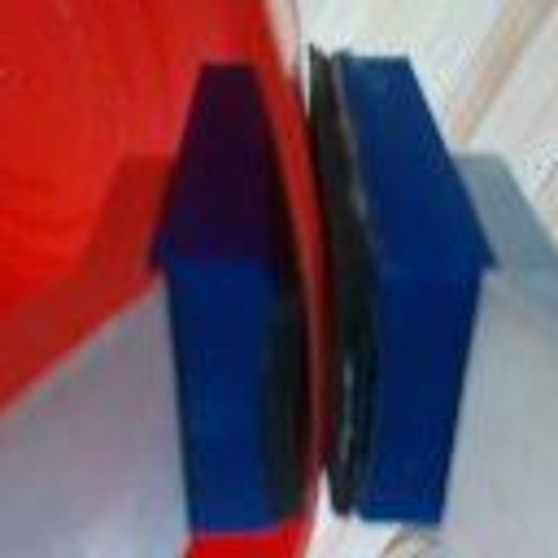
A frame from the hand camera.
What is the depth value of the spot at [542, 63]?
1) 49 in
2) 27 in
3) 15 in
3)
What is the depth value of the spot at [411, 23]?
1) 62 in
2) 38 in
3) 23 in
4) 14 in
4)
What is the depth value of the spot at [534, 128]?
1) 4 in
2) 16 in
3) 8 in
4) 31 in
2)
